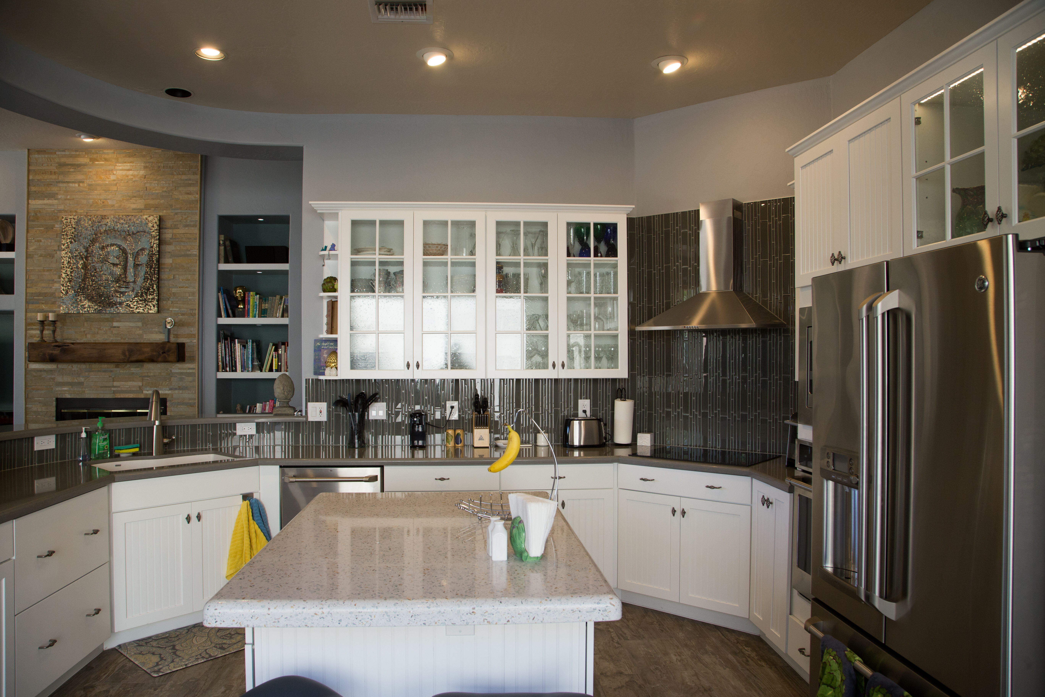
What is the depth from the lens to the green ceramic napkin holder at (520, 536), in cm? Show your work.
Opposite edges: (512, 517), (535, 561)
Real size across the view ≈ 13.6 cm
Size in the image = √((535 − 512)² + (561 − 517)²) = 50 px
Focal length ≈ 620 px
Depth = focal length × real size ÷ size in the image = 620 × 13.6 ÷ 50 = 168.6 cm
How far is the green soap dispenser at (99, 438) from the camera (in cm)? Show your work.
Opposite edges: (99, 416), (101, 459)
Real size across the view ≈ 23.7 cm
Size in the image = √((101 − 99)² + (459 − 416)²) = 43 px
Depth = focal length × real size ÷ size in the image = 620 × 23.7 ÷ 43 = 341.7 cm
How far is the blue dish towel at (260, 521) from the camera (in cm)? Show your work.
Opposite edges: (253, 497), (267, 540)
Real size across the view ≈ 25.0 cm
Size in the image = √((267 − 253)² + (540 − 497)²) = 45 px
Depth = focal length × real size ÷ size in the image = 620 × 25.0 ÷ 45 = 344.4 cm
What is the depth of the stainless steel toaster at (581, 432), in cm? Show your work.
Opposite edges: (563, 432), (604, 432)
Real size across the view ≈ 26.2 cm
Size in the image = 604 − 563 = 41 px
Depth = focal length × real size ÷ size in the image = 620 × 26.2 ÷ 41 = 396.2 cm
